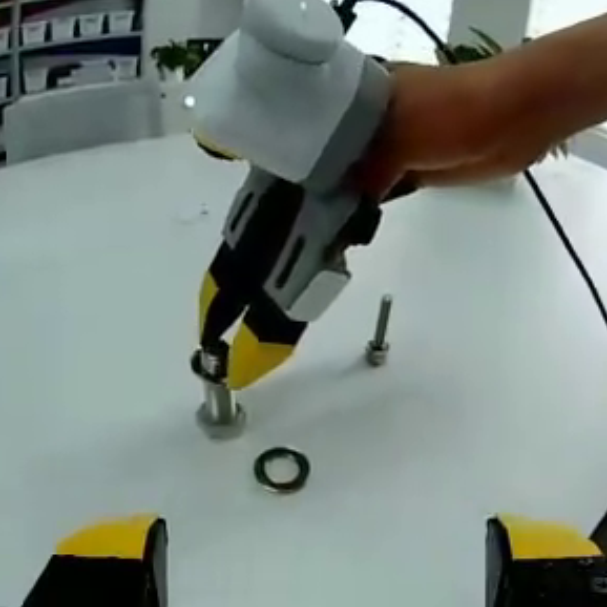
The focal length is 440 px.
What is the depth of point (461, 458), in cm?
29.1
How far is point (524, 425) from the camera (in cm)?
32.1
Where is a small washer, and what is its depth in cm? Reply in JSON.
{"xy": [295, 486], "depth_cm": 26.2}
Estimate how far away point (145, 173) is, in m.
0.784
